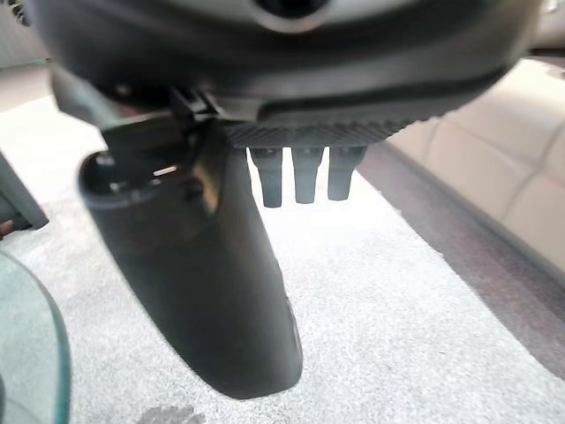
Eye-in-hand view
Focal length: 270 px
How far is the spot at x=184, y=299 located from the spot at x=351, y=353?
[1] 1886 mm
[2] 940 mm
[3] 233 mm
[4] 468 mm
[4]
Please report the distance between the lens and the spot at x=478, y=139.
[1] 289 mm
[2] 594 mm
[3] 1220 mm
[2]
How far into the scene is the spot at x=175, y=294, counting from the camera?
[1] 23 mm
[2] 38 mm
[3] 107 mm
[4] 64 mm
[4]
Check: the spot at x=433, y=137 nearer than 2000 mm to camera?
[1] Yes
[2] No
[1]
How far away does the spot at x=197, y=84 sit from the point where this was shot?
[1] 49 mm
[2] 26 mm
[1]
Relative to the spot at x=425, y=91, how far back does the spot at x=351, y=353 sit?
[1] 229 mm
[2] 408 mm
[3] 128 mm
[4] 730 mm
[2]
Tell me how far into the scene the spot at x=184, y=299 sits, measured from the camera.
[1] 65 mm
[2] 29 mm
[3] 43 mm
[4] 97 mm
[1]
